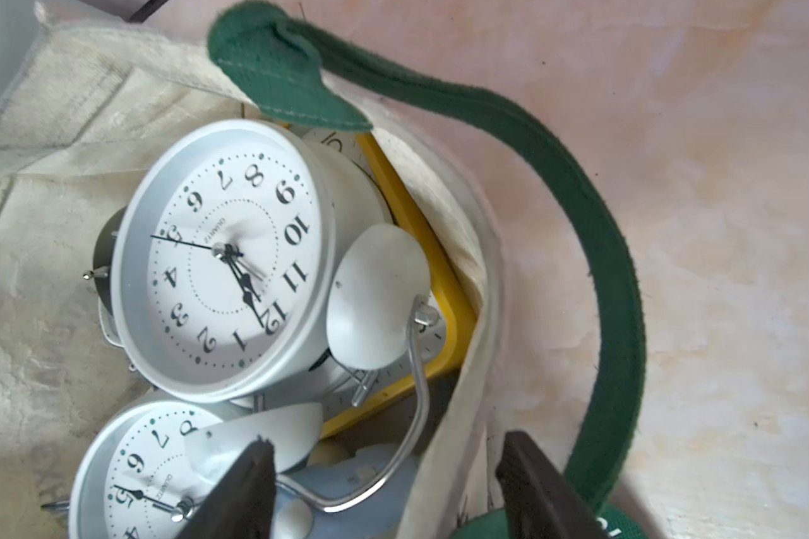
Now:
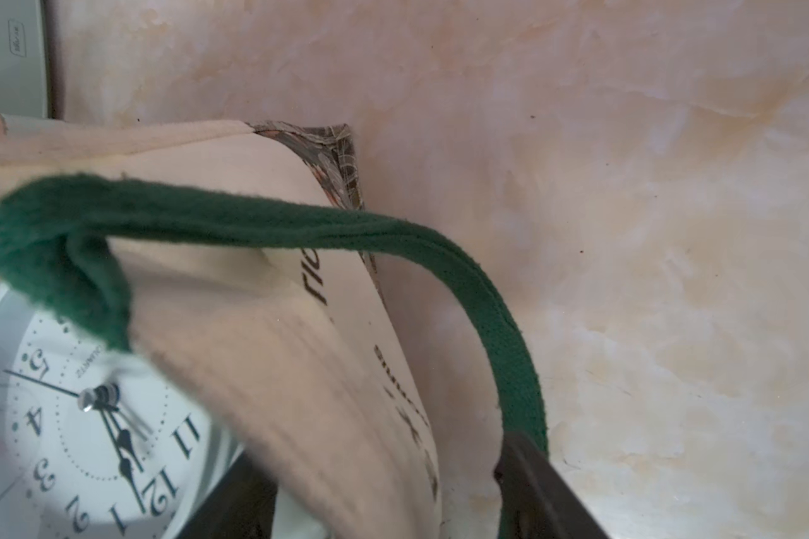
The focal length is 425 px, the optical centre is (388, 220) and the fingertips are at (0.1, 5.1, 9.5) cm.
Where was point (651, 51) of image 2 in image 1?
out of view
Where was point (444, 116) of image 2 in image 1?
[465, 76]
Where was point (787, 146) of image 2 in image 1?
[780, 47]
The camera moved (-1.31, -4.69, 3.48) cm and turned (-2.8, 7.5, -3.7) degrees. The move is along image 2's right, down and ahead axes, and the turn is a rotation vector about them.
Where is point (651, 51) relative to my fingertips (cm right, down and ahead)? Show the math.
Same point in image 1: out of view, so can't triangulate
Depth by eye ≈ 22.2 cm
Right of the camera ≈ 13.8 cm
Down from the camera ≈ -8.2 cm
From the fingertips = (right, down, depth) − fingertips = (13.8, -8.2, 22.2) − (0.1, 5.1, 9.5) = (13.7, -13.3, 12.7) cm
If I closed now, would that point be between the fingertips? no
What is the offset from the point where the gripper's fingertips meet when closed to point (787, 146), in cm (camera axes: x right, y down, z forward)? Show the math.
Same point in image 1: (780, 47)
Lens distortion: small
With the camera's turn undone = (780, 47) rotated by (2.8, -7.5, 3.7) degrees = (703, 64)
Parallax in x = 703 − 787 = -84 px
Pixels from centre = 703 − 388 = 315 px
Depth = (focal length × move right − pixels from centre × move ahead) / parallax = (425 × (-1.31) − 315 × 3.48) / (-84) = (-556.75 − 1096.2) / (-84) = -1652.95 / (-84) = 19.7 cm
Right of the camera ≈ 18.6 cm
Down from the camera ≈ -3.2 cm
From the fingertips = (right, down, depth) − fingertips = (18.6, -3.2, 19.7) − (0.1, 5.1, 9.5) = (18.5, -8.3, 10.2) cm
If I closed now, would that point be between the fingertips? no
